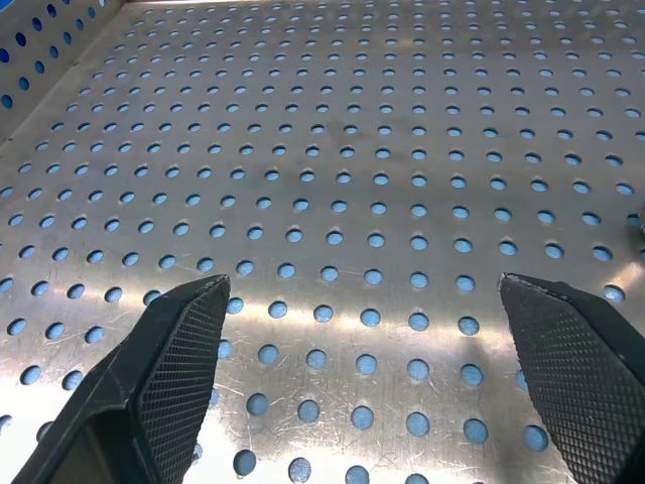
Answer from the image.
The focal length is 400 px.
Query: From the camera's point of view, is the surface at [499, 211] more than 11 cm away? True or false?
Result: true
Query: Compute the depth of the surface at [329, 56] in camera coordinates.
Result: 26.2 cm
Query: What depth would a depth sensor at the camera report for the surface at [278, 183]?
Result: 20.0 cm
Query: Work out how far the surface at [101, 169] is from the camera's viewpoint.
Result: 21.6 cm
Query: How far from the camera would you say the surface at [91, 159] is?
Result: 22.1 cm
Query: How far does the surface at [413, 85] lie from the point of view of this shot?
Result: 23.7 cm
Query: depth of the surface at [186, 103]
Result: 24.6 cm
